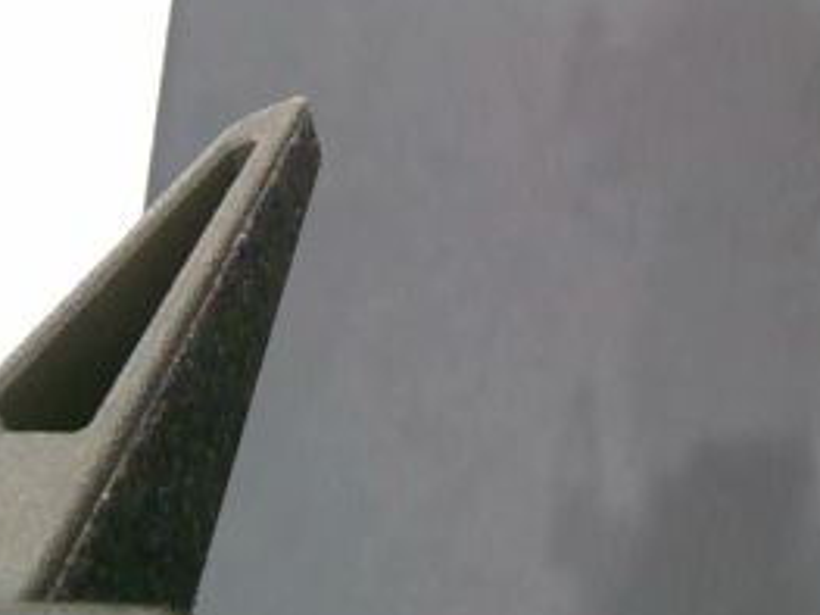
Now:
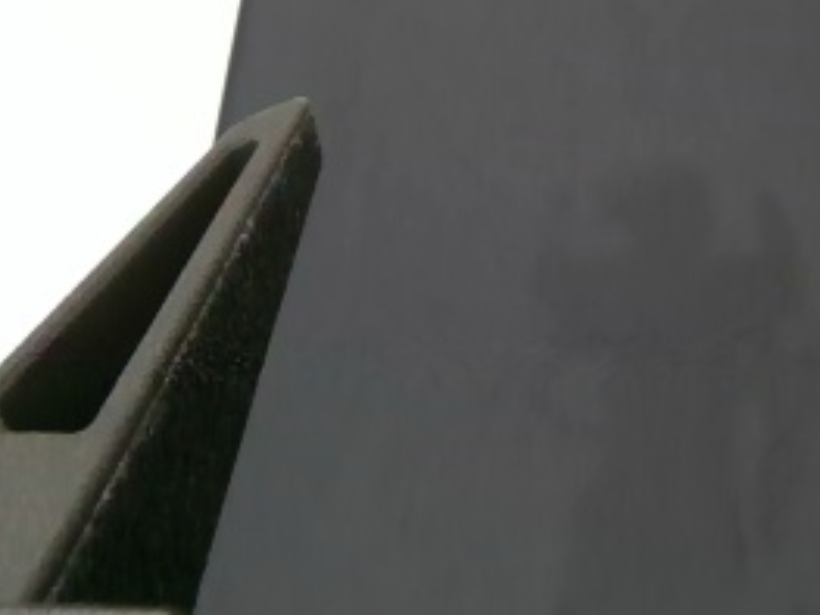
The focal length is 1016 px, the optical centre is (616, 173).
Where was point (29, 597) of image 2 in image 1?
on the gripper
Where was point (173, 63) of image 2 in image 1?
out of view
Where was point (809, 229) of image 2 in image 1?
out of view
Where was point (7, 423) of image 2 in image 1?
on the gripper
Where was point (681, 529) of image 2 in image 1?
[739, 441]
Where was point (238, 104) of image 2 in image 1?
out of view
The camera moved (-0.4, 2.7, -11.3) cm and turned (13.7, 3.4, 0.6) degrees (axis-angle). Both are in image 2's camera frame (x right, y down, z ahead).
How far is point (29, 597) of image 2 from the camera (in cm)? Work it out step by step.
Match in image 1: it moves with the camera, so can't triangulate
Estimated depth ~ 6.5 cm
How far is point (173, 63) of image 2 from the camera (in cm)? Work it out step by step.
Match in image 1: out of view, so can't triangulate
Estimated depth ~ 61.0 cm
